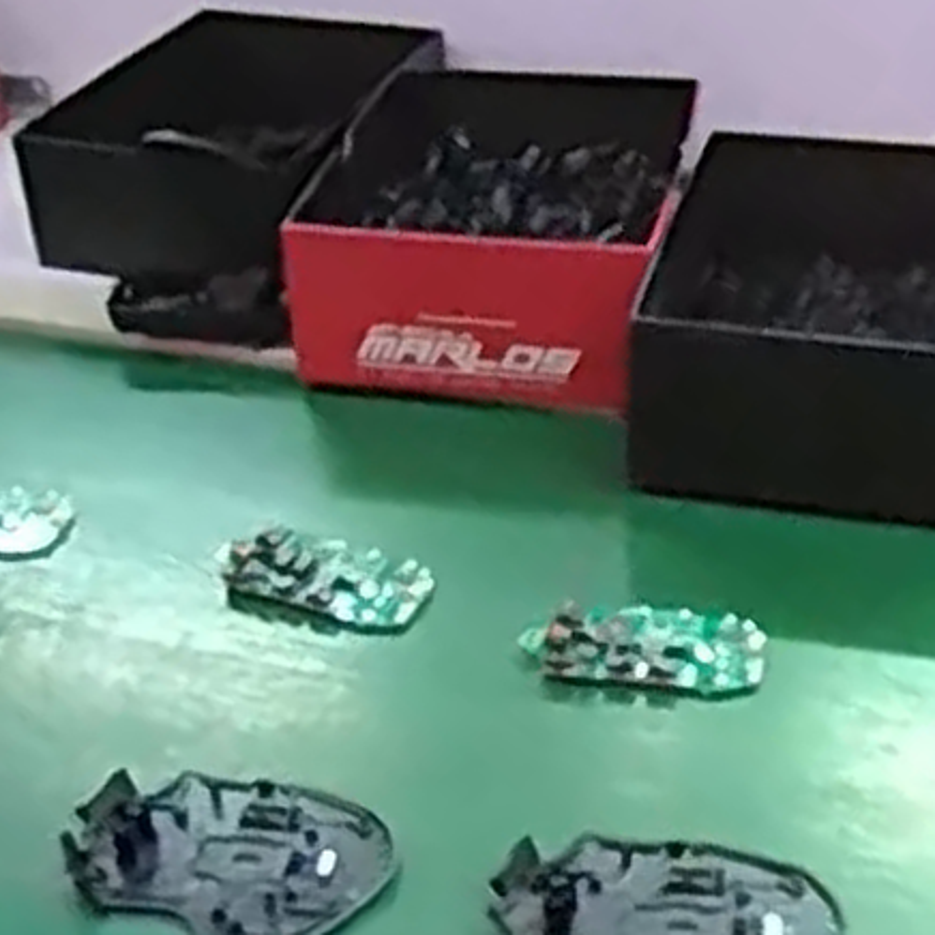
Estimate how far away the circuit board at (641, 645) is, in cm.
66.4
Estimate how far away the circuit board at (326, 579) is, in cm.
71.1
